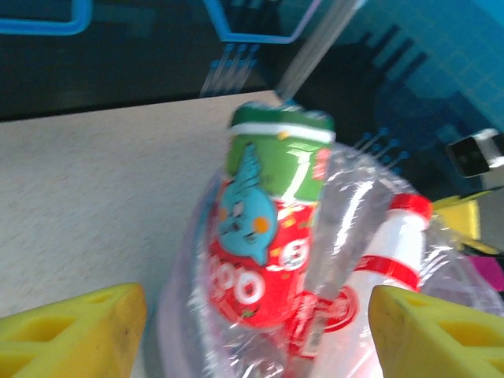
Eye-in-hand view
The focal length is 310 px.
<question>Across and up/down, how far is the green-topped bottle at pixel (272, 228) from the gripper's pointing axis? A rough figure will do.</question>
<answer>0.01 metres right, 0.02 metres down</answer>
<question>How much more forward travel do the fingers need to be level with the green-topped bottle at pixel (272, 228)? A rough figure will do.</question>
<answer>~0.07 metres</answer>
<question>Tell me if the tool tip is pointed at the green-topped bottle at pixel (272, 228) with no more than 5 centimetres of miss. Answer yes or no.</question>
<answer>Yes</answer>
